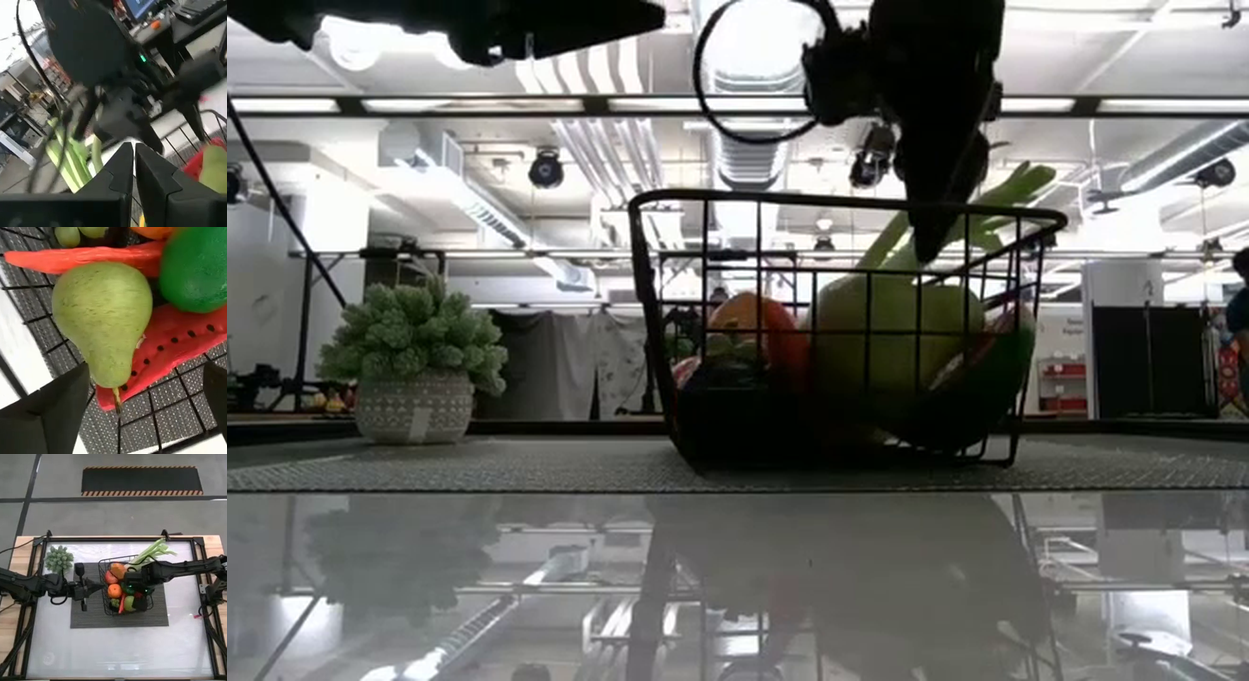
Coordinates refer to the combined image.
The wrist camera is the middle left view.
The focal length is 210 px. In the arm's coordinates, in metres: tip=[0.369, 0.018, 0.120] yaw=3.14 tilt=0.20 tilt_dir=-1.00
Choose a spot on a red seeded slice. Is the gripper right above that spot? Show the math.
Red seeded slice: pixel (183, 337)
Going straight down, the gripper lands at: (152, 351)
Offset right in the image: about 0.024 m
Offset up in the image: about 0.009 m
Image right, in the arm's axes = (cos(yaw), sin(yaw)) = (cos(3.14), sin(3.14)) = (-1.000, 0.002)
Image up, in the arm's axes = (-sin(yaw), cos(yaw)) = (-0.002, -1.000)
Move = offset right * image right + offset up * image up = 0.024 * (-1.000, 0.002) + 0.009 * (-0.002, -1.000) = (-0.024, -0.009) m
Target = tip + move = (0.369, 0.018) + (-0.024, -0.009) = (0.345, 0.009) m
Length of the move = sqrt((-0.024)^2 + (-0.009)^2) = 0.026 m
Lined up (within 0.02 m)? 0.026 >= 0.02, so no
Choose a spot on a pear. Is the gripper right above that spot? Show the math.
Pear: pixel (102, 318)
Going straight down, the gripper lands at: (152, 351)
Offset right in the image: about -0.031 m
Offset up in the image: about 0.027 m
Image right, in the arm's axes = (cos(yaw), sin(yaw)) = (cos(3.14), sin(3.14)) = (-1.000, 0.002)
Image up, in the arm's axes = (-sin(yaw), cos(yaw)) = (-0.002, -1.000)
Move = offset right * image right + offset up * image up = -0.031 * (-1.000, 0.002) + 0.027 * (-0.002, -1.000) = (0.031, -0.027) m
Target = tip + move = (0.369, 0.018) + (0.031, -0.027) = (0.400, -0.009) m
Length of the move = sqrt(0.031^2 + (-0.027)^2) = 0.041 m
Lined up (within 0.02 m)? 0.041 >= 0.02, so no
